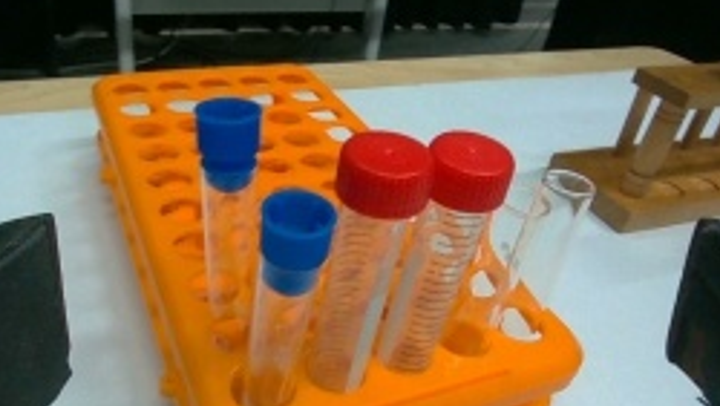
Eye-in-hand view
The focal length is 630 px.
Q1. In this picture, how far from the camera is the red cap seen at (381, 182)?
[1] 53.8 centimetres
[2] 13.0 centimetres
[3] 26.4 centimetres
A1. 2

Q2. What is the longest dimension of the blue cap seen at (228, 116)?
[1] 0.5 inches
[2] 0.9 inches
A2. 2

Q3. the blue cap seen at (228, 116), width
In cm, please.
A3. 1.4 centimetres

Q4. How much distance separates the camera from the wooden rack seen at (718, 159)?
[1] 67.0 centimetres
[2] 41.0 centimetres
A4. 2

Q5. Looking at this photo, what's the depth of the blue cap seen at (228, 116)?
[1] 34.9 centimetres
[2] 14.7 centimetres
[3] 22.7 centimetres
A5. 2

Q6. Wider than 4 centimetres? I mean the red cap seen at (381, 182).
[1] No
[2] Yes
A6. 1

